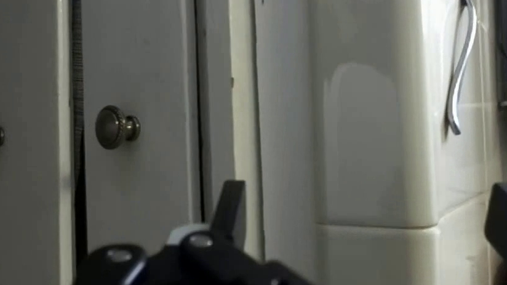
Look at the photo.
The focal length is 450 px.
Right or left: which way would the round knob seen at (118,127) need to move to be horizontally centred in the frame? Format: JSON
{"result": "right"}
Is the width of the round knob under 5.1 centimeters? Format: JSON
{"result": true}
